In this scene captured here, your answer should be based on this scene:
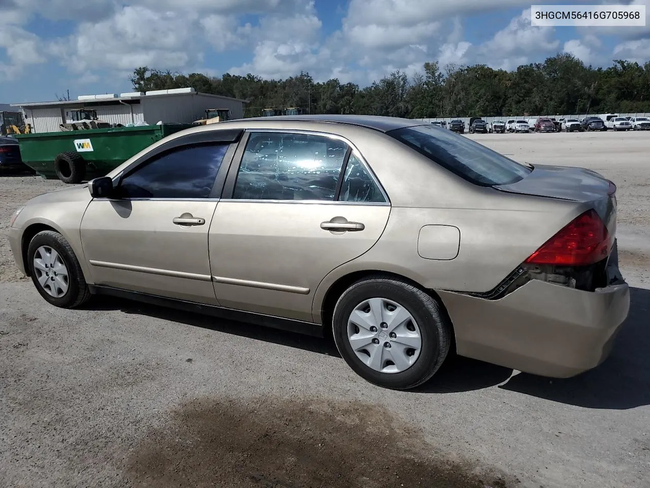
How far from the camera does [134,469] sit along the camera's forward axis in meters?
2.67

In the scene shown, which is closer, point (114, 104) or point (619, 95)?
point (114, 104)

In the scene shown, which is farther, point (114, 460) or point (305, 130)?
point (305, 130)

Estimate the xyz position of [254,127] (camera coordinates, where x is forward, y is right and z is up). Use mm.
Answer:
(3830, -511, 841)

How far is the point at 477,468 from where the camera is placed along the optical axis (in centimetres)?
261

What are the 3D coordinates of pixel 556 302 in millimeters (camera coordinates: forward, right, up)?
(2777, 1213, -304)

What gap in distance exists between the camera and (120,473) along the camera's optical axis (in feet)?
8.68

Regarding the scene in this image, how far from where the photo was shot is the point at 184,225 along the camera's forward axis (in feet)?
12.7

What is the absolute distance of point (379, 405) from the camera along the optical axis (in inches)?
126

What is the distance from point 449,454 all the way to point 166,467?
144 centimetres

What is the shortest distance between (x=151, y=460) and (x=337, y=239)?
5.21 feet

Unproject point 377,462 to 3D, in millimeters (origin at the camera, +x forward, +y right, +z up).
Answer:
(2684, 263, -1103)

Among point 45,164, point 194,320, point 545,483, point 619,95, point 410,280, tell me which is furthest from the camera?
point 619,95

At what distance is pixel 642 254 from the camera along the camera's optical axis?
242 inches

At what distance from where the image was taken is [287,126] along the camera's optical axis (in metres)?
3.70

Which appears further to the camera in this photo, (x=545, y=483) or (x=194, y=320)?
(x=194, y=320)

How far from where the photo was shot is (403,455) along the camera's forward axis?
273 centimetres

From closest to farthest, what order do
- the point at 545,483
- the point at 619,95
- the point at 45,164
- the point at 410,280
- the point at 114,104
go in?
the point at 545,483 → the point at 410,280 → the point at 45,164 → the point at 114,104 → the point at 619,95

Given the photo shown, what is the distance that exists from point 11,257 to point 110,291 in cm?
342

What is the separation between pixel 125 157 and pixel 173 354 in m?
11.0

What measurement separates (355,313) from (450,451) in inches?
38.3

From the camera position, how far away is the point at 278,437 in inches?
115

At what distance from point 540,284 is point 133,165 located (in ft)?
10.3
